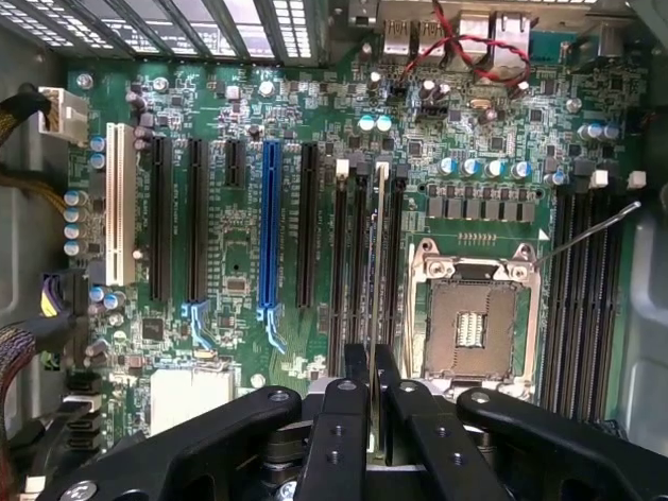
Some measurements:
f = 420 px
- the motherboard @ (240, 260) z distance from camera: 9 in
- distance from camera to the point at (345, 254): 9 in
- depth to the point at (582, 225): 9 in
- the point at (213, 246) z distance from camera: 9 in
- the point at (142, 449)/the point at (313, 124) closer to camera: The point at (142, 449)
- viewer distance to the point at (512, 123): 9 in
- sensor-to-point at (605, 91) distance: 9 in
